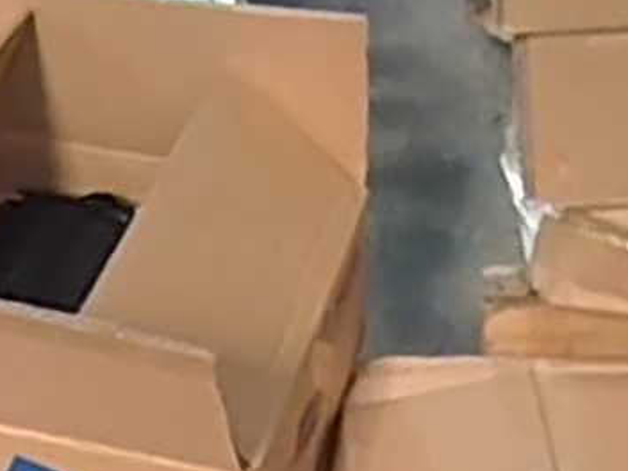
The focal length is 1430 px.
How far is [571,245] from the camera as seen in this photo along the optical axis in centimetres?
102.2

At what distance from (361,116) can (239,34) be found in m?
0.099

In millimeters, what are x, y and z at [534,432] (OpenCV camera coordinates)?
(152, 137, 995)

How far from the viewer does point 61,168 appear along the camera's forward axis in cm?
107.1

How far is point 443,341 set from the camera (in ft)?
4.175

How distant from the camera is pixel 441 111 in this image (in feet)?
5.080

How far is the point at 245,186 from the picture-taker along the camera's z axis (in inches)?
36.09

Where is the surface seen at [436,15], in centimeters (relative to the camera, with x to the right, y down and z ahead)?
(14.2, -25.7, 169.0)

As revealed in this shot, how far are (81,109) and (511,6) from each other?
12.95 inches

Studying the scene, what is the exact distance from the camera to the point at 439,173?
1.419 metres

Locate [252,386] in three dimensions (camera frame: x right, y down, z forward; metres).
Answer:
(-0.037, 0.091, 0.864)

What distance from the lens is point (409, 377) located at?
3.443 ft

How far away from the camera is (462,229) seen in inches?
54.01

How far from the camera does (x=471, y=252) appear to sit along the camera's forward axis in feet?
4.425
